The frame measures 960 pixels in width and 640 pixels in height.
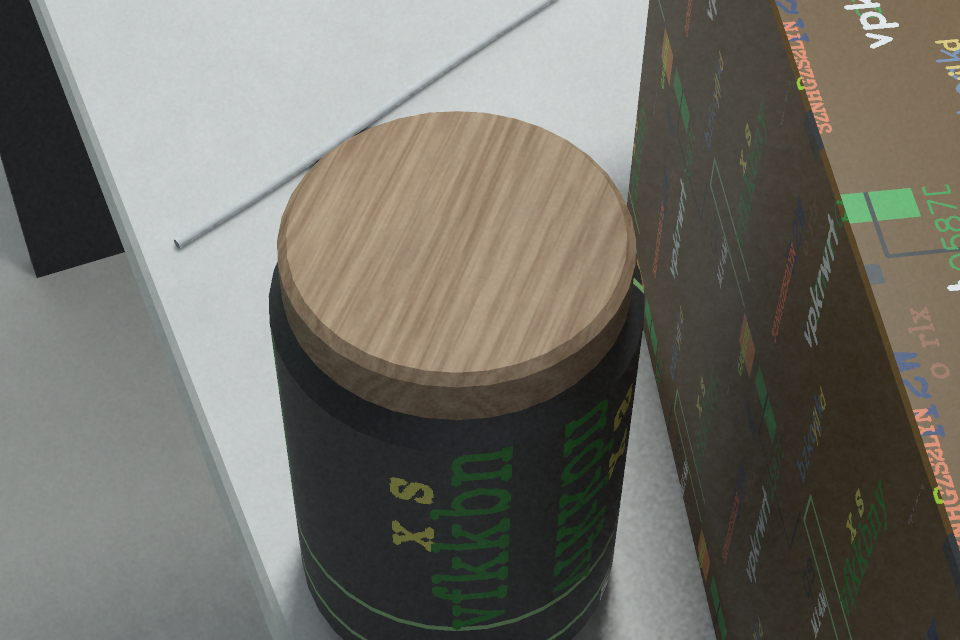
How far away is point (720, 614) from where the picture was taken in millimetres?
446

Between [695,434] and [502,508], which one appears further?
[695,434]

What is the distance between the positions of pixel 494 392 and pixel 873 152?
8.5cm

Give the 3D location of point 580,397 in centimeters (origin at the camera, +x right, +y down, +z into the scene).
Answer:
(2.0, 1.6, 36.7)

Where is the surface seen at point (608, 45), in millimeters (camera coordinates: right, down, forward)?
(41, -87, 583)

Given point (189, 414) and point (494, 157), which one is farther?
point (189, 414)

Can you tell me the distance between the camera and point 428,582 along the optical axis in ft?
1.323

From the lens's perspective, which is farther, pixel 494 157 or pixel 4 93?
pixel 4 93

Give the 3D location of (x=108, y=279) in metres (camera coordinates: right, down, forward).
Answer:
(-0.281, -0.031, 1.389)

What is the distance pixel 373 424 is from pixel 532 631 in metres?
0.090

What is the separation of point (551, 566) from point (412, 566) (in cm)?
3.2

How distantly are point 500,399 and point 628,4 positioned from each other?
27.1cm

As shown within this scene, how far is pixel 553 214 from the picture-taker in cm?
37.3

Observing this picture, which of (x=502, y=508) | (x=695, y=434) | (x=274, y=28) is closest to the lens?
(x=502, y=508)

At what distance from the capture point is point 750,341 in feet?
1.268

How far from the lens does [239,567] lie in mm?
1238

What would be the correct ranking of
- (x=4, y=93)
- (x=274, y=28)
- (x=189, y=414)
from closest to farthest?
(x=189, y=414), (x=274, y=28), (x=4, y=93)

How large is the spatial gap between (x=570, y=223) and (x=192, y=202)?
0.199 meters

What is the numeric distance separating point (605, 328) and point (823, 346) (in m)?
0.047

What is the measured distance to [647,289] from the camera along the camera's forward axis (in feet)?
1.643

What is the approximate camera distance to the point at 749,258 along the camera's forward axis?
1.247 ft

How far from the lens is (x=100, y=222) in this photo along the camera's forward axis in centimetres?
137.0

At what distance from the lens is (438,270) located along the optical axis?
0.364m
